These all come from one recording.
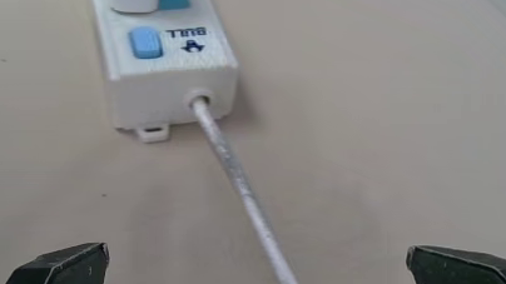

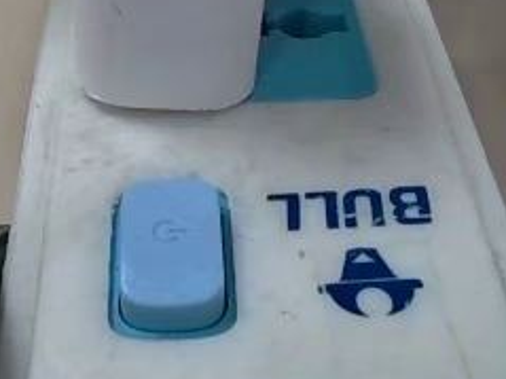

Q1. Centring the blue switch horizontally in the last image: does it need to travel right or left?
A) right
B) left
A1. A) right

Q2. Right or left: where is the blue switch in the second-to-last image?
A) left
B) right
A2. A) left

